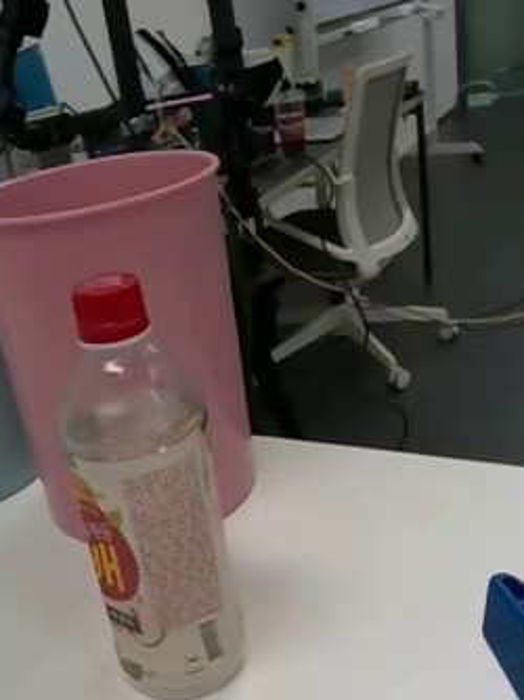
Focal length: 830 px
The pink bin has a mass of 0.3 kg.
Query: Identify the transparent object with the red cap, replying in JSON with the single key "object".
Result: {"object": "bottle"}
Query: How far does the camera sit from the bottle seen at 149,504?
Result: 0.36 m.
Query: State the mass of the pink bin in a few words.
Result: 0.3 kg
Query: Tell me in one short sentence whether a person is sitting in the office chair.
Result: No, the office chair is empty.
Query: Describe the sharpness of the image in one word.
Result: Blurry
